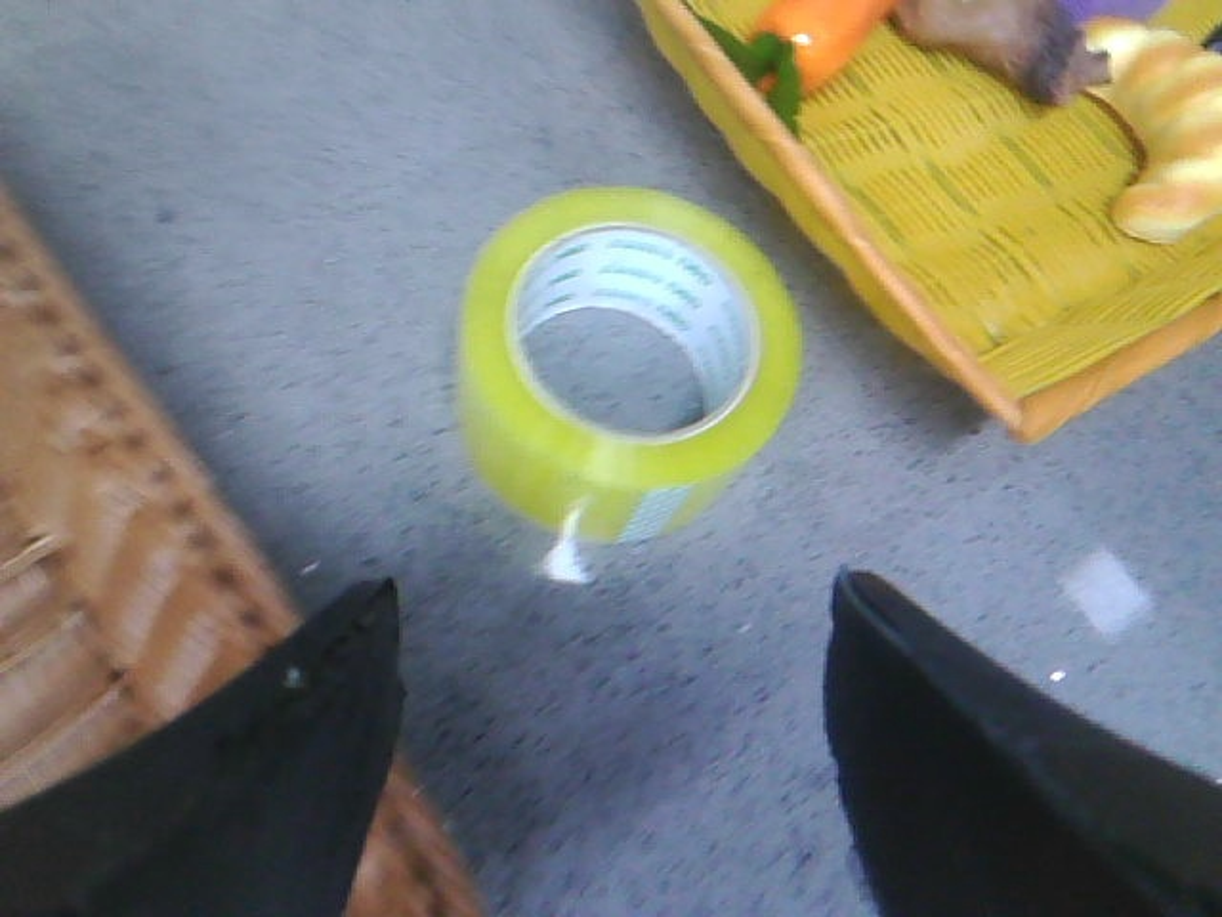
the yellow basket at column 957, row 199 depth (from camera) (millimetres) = 401
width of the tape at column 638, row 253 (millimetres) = 107
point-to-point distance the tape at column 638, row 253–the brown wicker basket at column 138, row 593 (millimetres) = 183
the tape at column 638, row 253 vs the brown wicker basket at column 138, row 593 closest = brown wicker basket
